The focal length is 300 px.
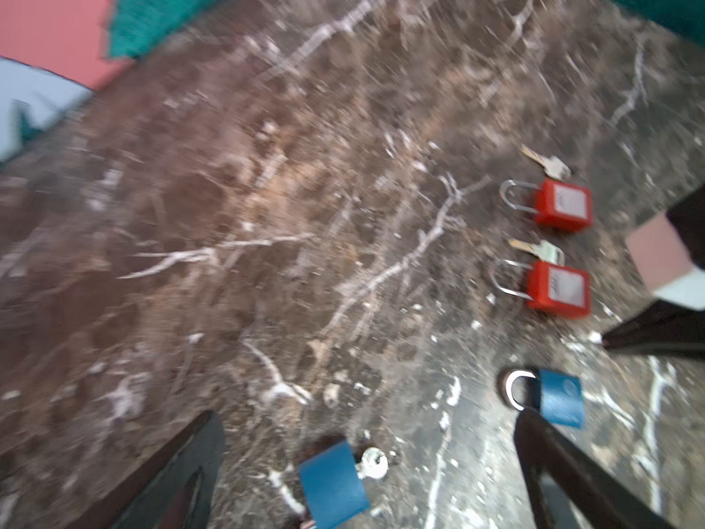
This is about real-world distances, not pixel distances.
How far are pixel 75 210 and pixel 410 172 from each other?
12.70 inches

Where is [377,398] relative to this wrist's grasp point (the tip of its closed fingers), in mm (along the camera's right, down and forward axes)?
(17, 54, 150)

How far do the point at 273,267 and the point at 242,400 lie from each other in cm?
10.5

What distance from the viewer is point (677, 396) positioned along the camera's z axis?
0.249m

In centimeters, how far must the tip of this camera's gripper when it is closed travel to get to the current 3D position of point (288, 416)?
16.8

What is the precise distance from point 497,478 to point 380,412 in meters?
0.100

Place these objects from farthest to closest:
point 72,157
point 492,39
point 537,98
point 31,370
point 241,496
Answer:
point 492,39 > point 537,98 > point 72,157 > point 31,370 > point 241,496

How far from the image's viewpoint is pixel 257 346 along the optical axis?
256 mm

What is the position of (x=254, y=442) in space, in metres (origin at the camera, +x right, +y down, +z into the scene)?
(-0.075, 0.127, 0.236)

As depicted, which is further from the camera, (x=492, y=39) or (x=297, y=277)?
(x=492, y=39)

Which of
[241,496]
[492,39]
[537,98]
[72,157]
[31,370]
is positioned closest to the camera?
[241,496]

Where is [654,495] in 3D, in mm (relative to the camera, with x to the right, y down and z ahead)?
(238, 170, 228)

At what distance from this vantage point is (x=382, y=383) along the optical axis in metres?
0.249

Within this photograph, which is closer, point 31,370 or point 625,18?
point 31,370

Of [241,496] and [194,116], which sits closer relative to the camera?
[241,496]

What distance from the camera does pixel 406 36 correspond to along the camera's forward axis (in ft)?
1.193

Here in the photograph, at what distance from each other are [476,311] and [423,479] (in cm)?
13.3

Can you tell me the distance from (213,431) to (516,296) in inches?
10.45

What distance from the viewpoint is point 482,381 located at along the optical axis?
250 millimetres

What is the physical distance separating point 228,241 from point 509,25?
0.436 metres

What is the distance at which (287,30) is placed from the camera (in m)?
0.360

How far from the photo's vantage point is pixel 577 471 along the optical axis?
67mm

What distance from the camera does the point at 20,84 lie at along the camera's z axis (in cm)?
30.6

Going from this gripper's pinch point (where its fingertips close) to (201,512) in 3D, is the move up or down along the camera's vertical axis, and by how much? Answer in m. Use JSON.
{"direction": "down", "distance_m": 0.017}

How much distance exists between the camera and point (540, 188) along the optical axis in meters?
0.304

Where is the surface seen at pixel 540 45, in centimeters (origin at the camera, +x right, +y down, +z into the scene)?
(24.5, -26.6, 36.6)

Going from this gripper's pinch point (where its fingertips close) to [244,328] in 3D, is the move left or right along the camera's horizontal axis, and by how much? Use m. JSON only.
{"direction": "left", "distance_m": 0.095}
